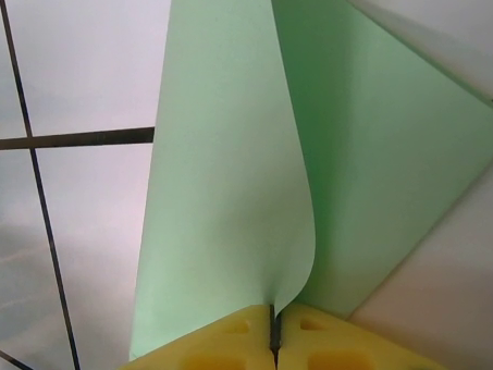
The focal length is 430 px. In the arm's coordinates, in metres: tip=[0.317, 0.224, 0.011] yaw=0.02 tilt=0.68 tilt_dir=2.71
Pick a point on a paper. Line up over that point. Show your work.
Paper: at (225, 143)
Going straight down, the gripper lands at: (283, 323)
Error right in the image ~ -0.007 m
Error up in the image ~ 0.041 m
Image right, in the arm's axes = (cos(yaw), sin(yaw)) = (cos(0.02), sin(0.02)) = (1.000, 0.020)
Image up, in the arm's axes = (-sin(yaw), cos(yaw)) = (-0.020, 1.000)
Move = error right * image right + error up * image up = -0.007 * (1.000, 0.020) + 0.041 * (-0.020, 1.000) = (-0.008, 0.041) m
New position = tip + move = (0.317, 0.224) + (-0.008, 0.041) = (0.309, 0.265) m
Length of the move = sqrt((-0.008)**2 + 0.041**2) = 0.042 m
Lined up already (within 0.02 m)? 0.042 >= 0.02, so no
